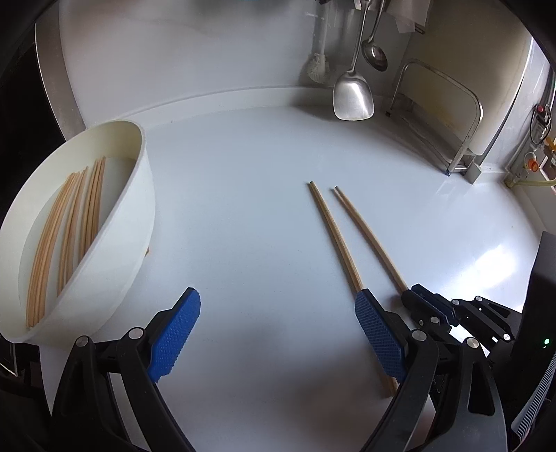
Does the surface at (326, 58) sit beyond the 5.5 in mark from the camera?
yep
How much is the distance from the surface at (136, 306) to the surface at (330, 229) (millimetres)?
about 200 mm
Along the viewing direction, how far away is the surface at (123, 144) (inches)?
about 8.3 in
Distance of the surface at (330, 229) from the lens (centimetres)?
about 21.0 cm
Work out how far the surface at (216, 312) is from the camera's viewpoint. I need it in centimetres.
about 15.9 cm
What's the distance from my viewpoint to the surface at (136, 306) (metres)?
about 0.152 m
